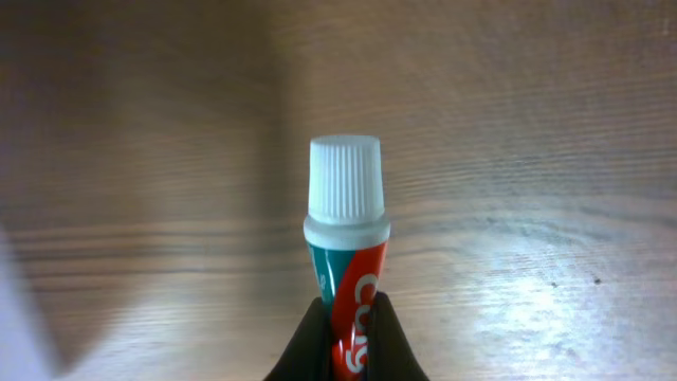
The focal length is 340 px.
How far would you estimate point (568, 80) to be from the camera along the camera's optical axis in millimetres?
127

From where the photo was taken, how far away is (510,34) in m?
0.12

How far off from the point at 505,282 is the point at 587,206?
0.05 metres

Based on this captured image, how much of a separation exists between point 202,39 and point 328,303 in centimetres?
11.2

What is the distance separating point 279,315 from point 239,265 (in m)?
0.03

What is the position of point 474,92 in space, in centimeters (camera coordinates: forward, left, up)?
(13.1, -5.3, 3.7)

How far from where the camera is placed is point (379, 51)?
12.9 cm

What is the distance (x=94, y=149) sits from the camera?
0.498 ft

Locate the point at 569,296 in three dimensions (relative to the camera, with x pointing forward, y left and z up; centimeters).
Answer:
(15.4, -10.6, -4.9)

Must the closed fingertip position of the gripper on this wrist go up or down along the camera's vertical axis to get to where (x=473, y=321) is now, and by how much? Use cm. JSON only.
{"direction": "down", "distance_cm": 2.8}

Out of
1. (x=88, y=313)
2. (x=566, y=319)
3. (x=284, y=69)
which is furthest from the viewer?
(x=88, y=313)

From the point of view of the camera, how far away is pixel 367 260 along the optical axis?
78 millimetres

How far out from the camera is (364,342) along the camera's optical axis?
0.271 ft

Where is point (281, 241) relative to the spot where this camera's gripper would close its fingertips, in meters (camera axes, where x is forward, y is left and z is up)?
(0.062, 0.024, 0.011)

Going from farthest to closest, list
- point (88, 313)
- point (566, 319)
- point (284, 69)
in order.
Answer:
point (88, 313)
point (566, 319)
point (284, 69)

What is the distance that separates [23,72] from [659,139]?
0.847 ft

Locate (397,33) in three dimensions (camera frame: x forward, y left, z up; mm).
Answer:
(127, -23, 58)

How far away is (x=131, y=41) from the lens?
13.6 centimetres

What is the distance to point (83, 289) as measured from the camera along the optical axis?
0.18m

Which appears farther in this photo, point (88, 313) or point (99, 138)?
point (88, 313)

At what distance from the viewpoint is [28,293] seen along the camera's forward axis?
18.0 centimetres

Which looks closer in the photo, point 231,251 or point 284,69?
point 284,69

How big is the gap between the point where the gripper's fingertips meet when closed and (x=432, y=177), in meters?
0.07

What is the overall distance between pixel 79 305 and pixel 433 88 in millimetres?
205

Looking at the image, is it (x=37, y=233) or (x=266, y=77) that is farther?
(x=37, y=233)

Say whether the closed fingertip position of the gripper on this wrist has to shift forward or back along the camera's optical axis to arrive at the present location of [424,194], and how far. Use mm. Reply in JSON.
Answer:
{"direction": "forward", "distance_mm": 50}
